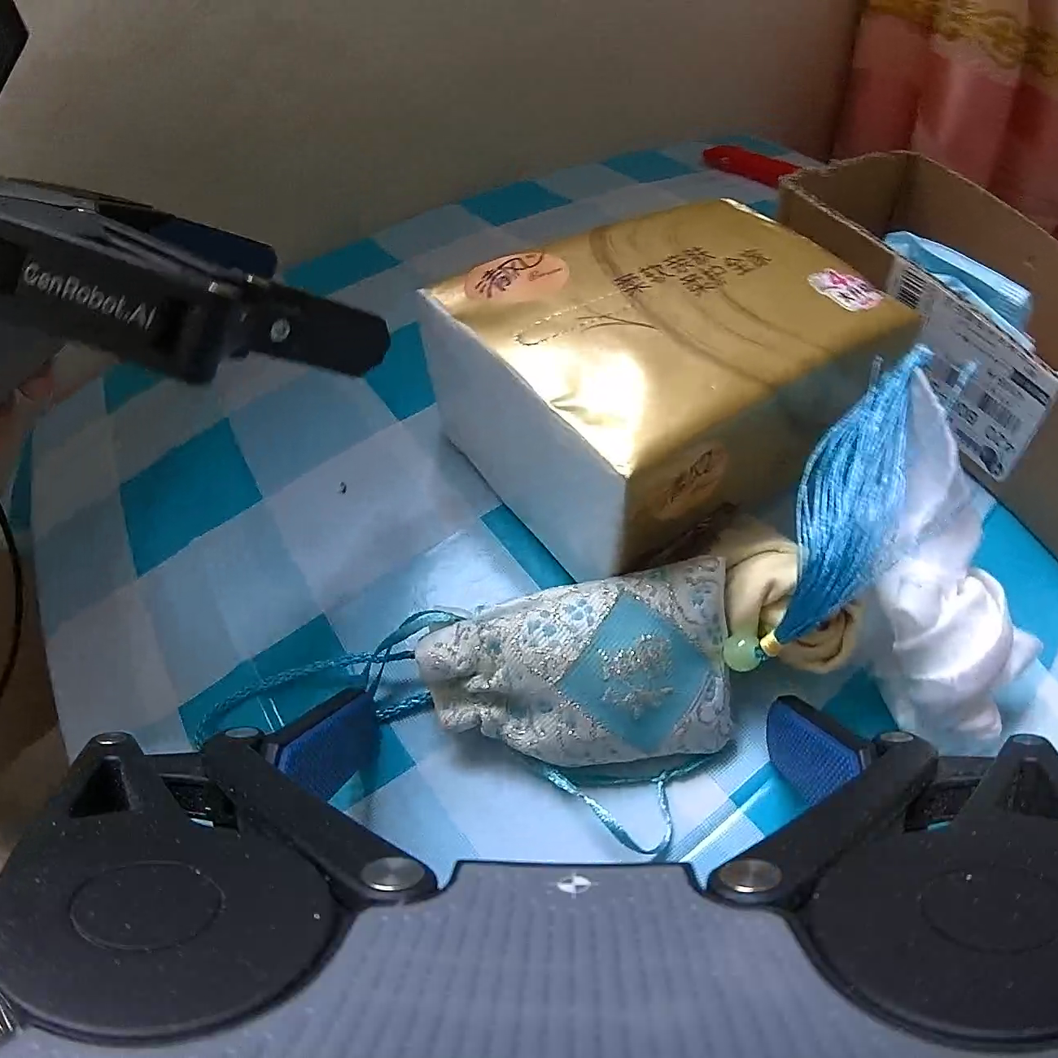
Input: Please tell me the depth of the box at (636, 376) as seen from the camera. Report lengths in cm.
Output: 13.8 centimeters
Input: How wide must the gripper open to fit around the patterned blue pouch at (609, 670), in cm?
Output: 4.3 centimeters
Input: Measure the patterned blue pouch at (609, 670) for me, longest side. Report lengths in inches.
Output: 2.8 inches
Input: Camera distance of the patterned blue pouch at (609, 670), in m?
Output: 0.135 meters
